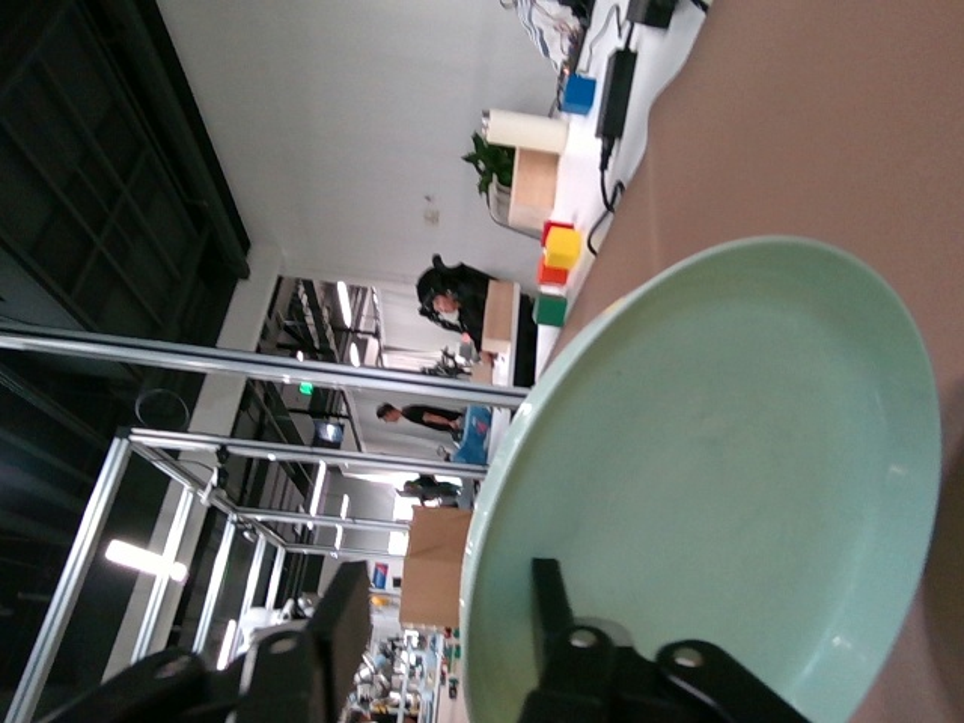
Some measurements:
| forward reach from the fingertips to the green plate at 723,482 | 2.2 centimetres. |
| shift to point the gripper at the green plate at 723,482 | 8.5 centimetres to the right; 2.4 centimetres up. |
